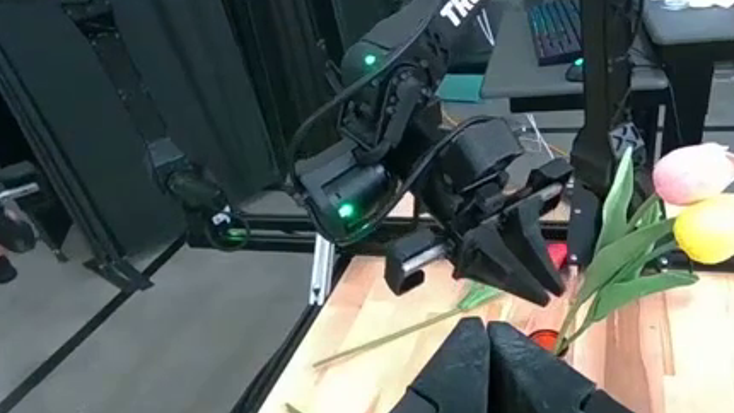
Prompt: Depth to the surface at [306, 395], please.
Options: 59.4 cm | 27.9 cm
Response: 59.4 cm

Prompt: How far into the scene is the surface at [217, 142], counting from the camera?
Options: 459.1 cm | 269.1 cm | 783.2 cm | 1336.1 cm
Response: 269.1 cm

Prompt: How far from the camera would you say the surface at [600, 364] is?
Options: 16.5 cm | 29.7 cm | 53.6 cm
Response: 53.6 cm

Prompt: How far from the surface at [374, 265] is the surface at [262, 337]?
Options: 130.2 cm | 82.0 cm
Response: 130.2 cm

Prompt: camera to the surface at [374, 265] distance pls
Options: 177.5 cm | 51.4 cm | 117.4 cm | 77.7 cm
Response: 77.7 cm

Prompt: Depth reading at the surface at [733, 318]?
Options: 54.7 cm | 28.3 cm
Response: 54.7 cm

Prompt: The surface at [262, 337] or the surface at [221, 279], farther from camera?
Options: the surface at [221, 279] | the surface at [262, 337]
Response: the surface at [221, 279]

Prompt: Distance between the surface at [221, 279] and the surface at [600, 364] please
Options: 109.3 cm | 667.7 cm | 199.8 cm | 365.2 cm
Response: 199.8 cm

